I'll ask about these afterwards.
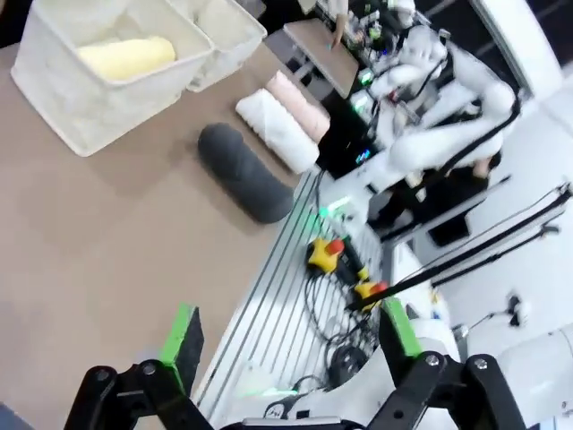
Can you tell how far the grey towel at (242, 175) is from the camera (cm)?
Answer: 54.6 cm.
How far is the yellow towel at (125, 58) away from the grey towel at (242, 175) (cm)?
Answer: 27.9 cm.
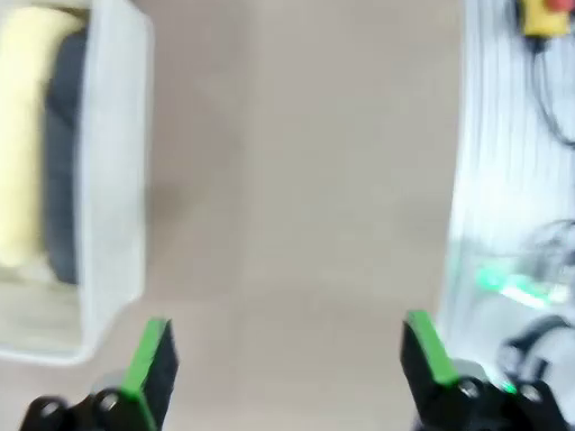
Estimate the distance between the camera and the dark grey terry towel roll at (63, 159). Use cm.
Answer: 27.0 cm.
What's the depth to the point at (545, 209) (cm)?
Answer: 58.2 cm.
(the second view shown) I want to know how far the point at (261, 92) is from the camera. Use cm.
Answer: 36.5 cm.
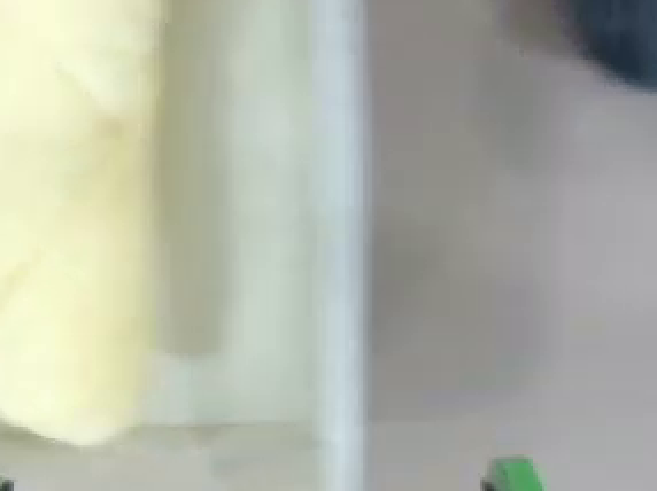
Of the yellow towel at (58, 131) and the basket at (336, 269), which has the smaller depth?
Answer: The basket.
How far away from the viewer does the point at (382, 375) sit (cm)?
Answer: 38.9 cm.
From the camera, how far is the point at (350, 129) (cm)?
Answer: 20.4 cm.
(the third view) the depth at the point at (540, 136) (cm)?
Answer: 34.7 cm.
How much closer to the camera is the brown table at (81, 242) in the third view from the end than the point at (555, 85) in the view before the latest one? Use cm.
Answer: 20.7 cm.
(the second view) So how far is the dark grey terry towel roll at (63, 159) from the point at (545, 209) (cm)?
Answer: 67.1 cm.
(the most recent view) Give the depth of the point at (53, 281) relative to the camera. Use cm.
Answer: 27.8 cm.
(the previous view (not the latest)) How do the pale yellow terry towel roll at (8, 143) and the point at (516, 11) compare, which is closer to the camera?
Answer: The pale yellow terry towel roll at (8, 143).
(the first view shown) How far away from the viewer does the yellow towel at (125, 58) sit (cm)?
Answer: 42.6 cm.
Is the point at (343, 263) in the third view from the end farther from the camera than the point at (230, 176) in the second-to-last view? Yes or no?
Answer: Yes.
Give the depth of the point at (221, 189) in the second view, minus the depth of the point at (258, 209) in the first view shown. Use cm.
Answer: -19.6 cm.
